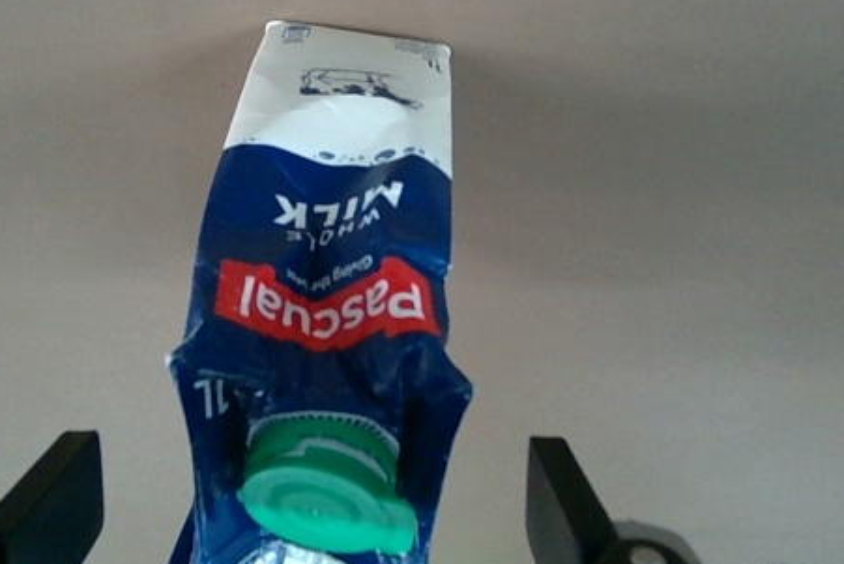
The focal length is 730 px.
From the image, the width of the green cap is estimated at 28 millimetres.
